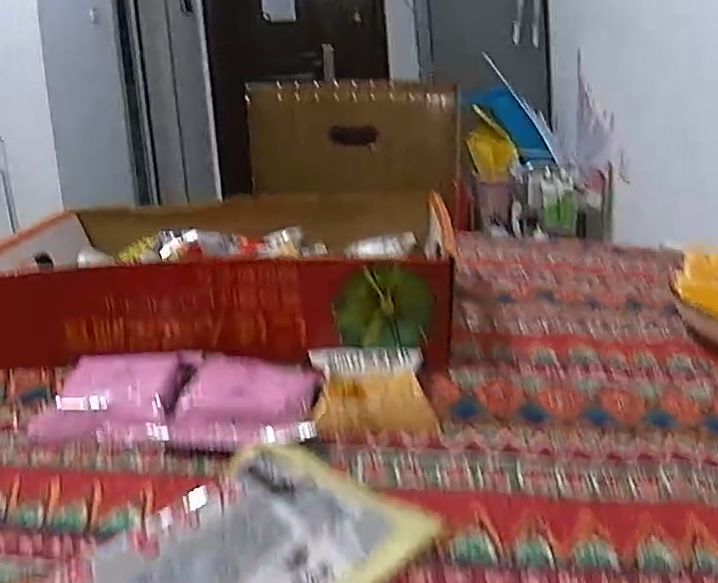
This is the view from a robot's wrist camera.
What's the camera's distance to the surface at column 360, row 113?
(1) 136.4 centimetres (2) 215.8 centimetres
1
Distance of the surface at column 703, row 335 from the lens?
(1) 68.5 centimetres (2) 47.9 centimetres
2
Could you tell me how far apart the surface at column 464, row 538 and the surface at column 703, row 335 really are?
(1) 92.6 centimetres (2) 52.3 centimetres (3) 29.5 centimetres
3
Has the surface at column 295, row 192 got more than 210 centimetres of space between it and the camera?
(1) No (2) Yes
1
